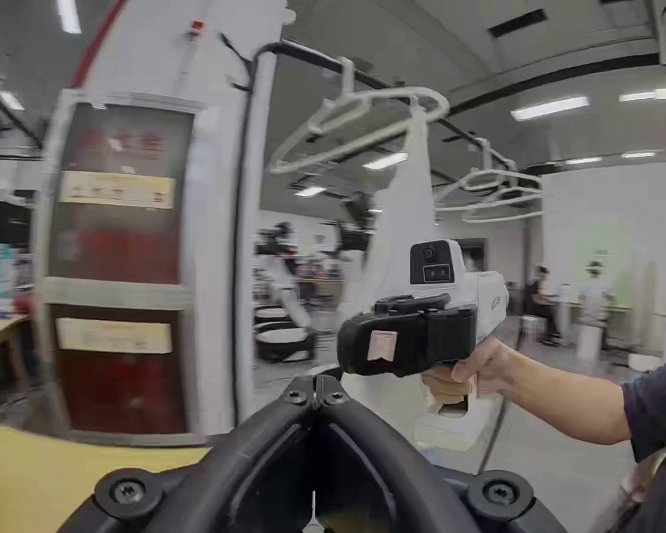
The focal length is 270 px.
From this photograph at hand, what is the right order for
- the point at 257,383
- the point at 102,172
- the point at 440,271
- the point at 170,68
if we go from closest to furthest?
1. the point at 440,271
2. the point at 102,172
3. the point at 170,68
4. the point at 257,383

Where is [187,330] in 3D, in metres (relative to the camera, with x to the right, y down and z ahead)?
(-0.558, 0.252, 0.933)

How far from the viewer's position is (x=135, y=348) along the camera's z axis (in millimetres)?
812

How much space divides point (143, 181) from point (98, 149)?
235 millimetres

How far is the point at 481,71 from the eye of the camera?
9.386 ft

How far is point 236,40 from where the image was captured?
3.759 ft

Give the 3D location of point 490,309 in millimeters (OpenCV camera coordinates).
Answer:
(147, 40, 226)

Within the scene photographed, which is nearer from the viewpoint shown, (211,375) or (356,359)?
(356,359)

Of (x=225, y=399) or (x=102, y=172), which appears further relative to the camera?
(x=225, y=399)

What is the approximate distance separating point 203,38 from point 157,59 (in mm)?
306

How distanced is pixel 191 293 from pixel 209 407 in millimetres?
655

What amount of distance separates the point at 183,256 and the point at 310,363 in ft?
6.857

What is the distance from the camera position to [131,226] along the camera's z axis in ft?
2.600

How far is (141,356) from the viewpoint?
82.5cm

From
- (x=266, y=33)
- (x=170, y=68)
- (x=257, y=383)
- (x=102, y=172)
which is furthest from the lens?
(x=257, y=383)

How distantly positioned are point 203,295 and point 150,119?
2.624 ft

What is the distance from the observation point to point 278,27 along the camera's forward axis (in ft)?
4.236

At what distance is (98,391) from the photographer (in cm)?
71.1

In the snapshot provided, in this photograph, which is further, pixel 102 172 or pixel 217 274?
pixel 217 274

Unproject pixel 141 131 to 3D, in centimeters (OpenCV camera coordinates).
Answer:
(-71.9, -51.6, 77.5)

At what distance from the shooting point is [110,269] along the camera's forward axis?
75.4 cm

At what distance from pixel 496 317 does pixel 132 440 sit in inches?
52.24

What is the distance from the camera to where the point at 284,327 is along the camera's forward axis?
290.4 cm
